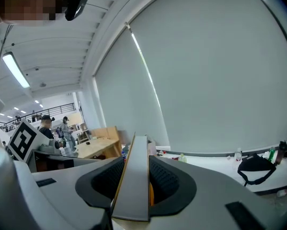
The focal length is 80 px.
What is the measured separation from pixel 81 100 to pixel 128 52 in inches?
120.17

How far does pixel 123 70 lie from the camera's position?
1248 millimetres

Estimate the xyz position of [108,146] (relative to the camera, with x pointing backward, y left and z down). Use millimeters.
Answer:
(-1287, 617, 544)

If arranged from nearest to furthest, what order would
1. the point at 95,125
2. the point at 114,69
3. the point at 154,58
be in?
the point at 154,58, the point at 114,69, the point at 95,125

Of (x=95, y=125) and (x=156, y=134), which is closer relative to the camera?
(x=156, y=134)

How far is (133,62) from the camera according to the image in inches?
42.21

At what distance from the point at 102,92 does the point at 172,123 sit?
1.82 meters

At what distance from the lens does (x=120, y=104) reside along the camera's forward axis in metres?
1.50

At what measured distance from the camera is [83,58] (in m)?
1.52

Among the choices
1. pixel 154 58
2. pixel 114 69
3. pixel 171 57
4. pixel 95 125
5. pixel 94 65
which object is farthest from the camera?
pixel 95 125

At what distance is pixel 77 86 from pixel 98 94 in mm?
1247

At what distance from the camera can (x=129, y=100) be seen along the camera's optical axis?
133.0cm

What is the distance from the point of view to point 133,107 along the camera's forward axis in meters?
1.31

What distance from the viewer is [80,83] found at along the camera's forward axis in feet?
7.55

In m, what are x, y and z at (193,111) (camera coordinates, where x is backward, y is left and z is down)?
(-0.771, -0.517, -0.039)

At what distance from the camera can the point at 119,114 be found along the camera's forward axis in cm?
160.7

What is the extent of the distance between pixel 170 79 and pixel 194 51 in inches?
15.18

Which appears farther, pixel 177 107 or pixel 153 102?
pixel 153 102

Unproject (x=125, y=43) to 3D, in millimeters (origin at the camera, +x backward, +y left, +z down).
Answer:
(-1067, 289, -1192)

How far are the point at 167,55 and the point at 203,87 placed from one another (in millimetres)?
514

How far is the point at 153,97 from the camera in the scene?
104.0cm

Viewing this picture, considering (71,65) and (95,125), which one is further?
(95,125)

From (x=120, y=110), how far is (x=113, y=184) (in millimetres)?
1532
